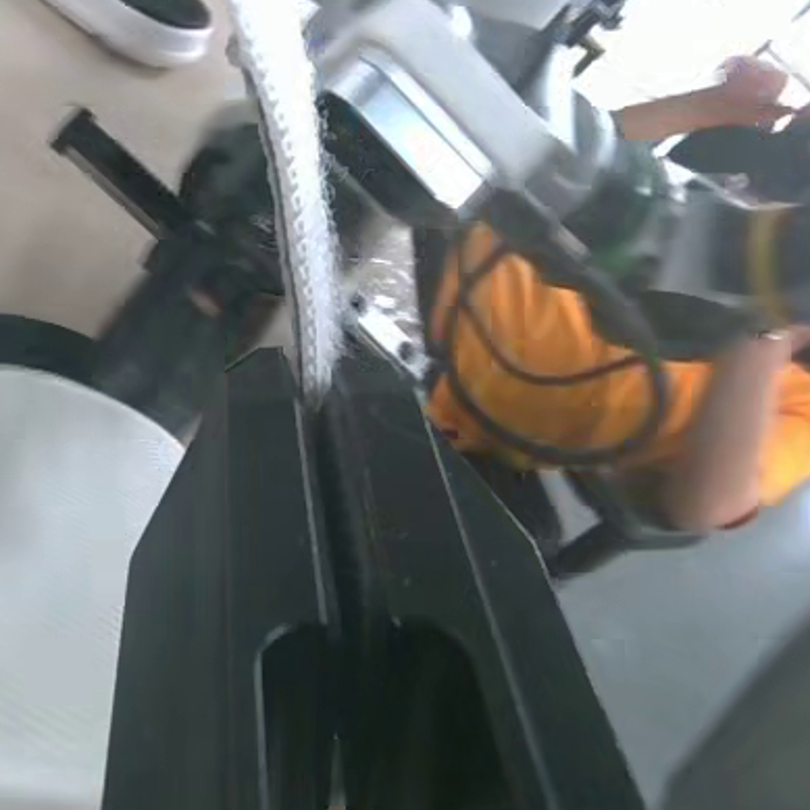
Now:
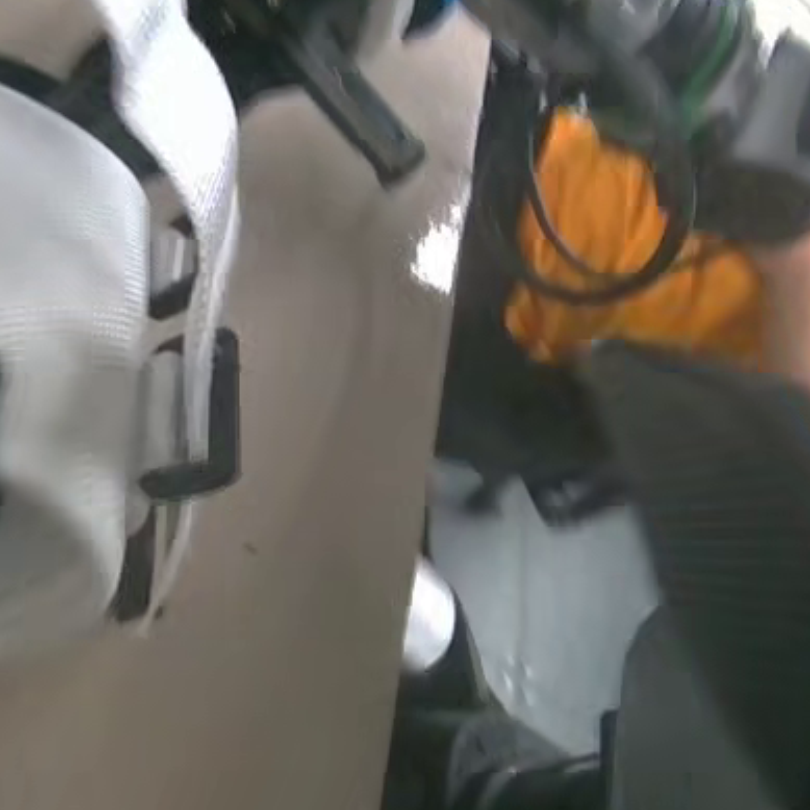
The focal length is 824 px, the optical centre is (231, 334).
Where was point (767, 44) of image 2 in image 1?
[681, 199]
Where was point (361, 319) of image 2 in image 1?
hidden
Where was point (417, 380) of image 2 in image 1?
hidden
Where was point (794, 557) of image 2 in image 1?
on the gripper
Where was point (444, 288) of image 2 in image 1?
hidden
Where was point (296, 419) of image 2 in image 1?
hidden
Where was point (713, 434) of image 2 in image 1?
on the gripper
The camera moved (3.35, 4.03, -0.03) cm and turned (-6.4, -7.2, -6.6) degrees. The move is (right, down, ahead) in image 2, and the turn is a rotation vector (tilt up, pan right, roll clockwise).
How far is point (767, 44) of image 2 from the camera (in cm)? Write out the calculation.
Match in image 1: (681, 199)
Lens distortion: small
Corrected for the turn = (681, 199) rotated by (6.4, 7.2, 6.6) degrees = (859, 152)
Disparity in y = 152 - 44 = 108 px
Pixels from centre = 152 - 334 = -182 px
Depth = (focal length * move down - pixels from centre * move ahead) / disparity = (824 * 4.03 - (-182) * (-0.03)) / 108 = (3320.72 - 5.46) / 108 = 3315.26 / 108 = 30.7 cm
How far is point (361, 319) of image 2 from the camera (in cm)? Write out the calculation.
Match in image 1: hidden, so can't triangulate
Depth ≈ 28.5 cm
